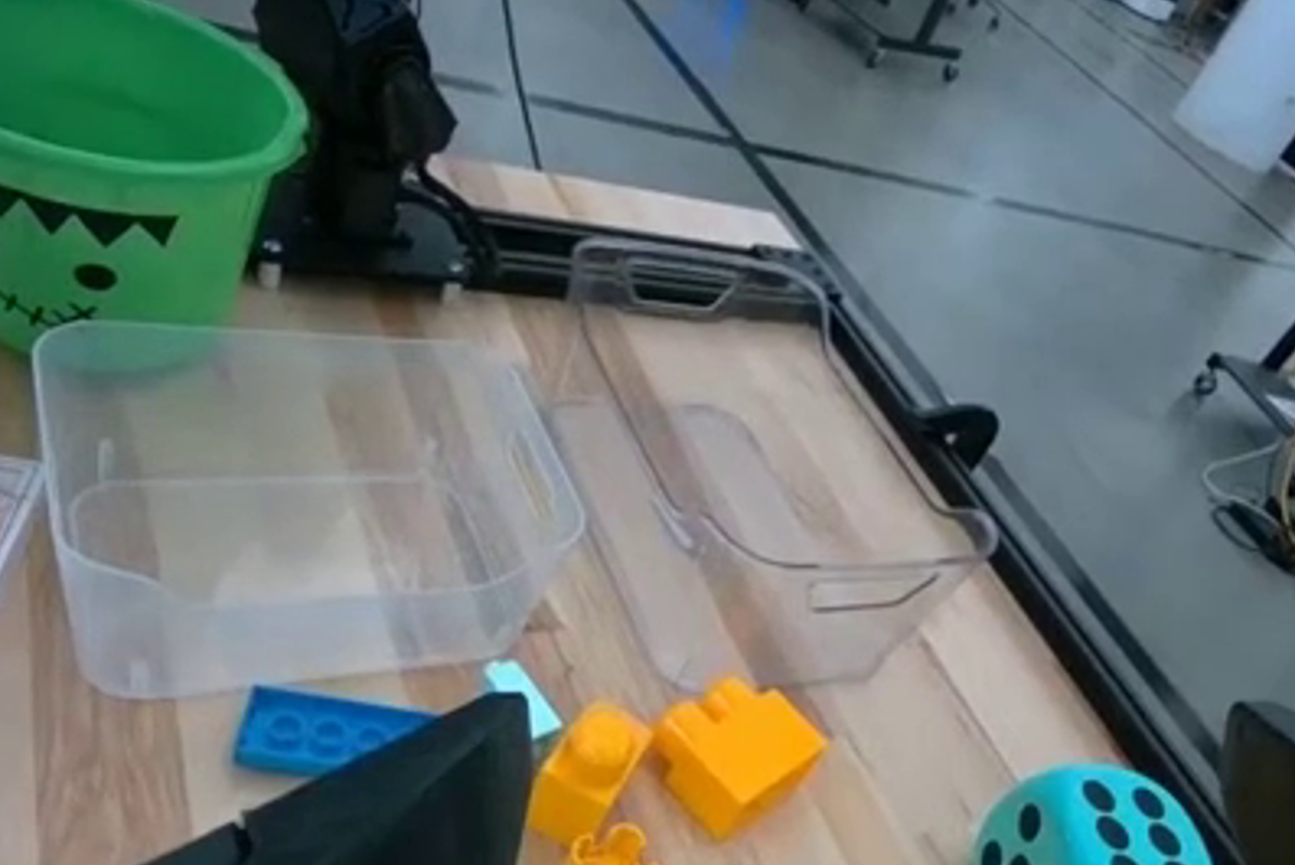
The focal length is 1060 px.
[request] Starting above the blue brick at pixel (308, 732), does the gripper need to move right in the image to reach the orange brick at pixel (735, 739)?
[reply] yes
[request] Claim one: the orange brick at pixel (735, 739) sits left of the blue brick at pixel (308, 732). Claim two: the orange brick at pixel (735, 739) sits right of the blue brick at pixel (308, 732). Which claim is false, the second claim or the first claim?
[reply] the first claim
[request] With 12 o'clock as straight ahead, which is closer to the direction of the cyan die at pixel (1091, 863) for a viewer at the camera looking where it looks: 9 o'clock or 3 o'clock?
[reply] 3 o'clock
